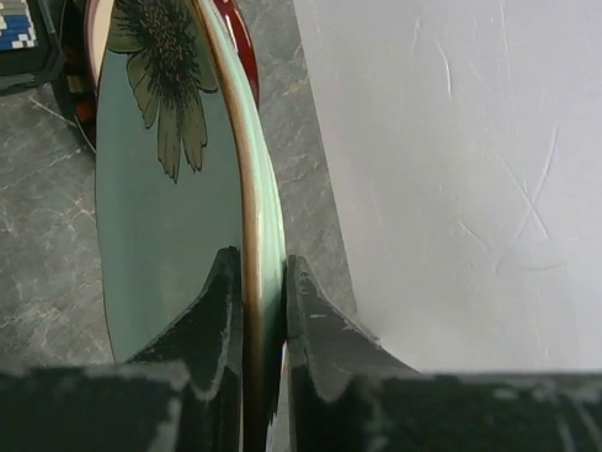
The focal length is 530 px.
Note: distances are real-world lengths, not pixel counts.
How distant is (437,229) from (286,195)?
222 millimetres

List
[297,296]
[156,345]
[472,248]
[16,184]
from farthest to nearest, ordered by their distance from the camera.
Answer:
[472,248], [16,184], [297,296], [156,345]

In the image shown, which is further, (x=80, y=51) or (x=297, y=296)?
(x=80, y=51)

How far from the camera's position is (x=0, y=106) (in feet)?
1.10

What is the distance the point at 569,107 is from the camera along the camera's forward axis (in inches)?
23.45

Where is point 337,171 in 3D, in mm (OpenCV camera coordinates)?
(51, -77, 754)

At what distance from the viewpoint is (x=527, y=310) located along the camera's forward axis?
2.277 feet

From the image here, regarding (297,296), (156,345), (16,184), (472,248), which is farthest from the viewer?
(472,248)

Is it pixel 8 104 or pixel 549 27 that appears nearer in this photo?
pixel 8 104

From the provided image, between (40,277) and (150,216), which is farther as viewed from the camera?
(40,277)

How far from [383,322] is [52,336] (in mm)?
532

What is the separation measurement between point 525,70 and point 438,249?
0.817 feet

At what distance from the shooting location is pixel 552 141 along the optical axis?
0.61 meters

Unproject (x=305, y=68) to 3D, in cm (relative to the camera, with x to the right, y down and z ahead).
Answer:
(0.6, -20.5, 68.3)

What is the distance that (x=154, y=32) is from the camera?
166mm

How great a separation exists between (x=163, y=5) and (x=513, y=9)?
54.5cm

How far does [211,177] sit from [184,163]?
0.02m

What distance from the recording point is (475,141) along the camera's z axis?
0.66 m

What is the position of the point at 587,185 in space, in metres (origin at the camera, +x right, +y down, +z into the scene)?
(0.326, -0.047, 0.613)

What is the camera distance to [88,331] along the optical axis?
38.5 centimetres

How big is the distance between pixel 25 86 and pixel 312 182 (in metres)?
0.41

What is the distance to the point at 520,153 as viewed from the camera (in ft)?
2.08

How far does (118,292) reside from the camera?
22.9cm
